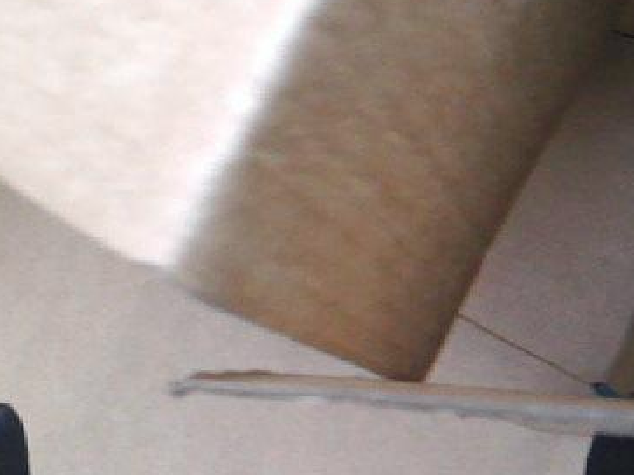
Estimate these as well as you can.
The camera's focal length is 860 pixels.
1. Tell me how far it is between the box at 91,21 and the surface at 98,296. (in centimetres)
25.5 centimetres
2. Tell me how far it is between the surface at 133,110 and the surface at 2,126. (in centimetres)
1.8 centimetres
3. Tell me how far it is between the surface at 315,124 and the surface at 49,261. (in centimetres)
28.1 centimetres
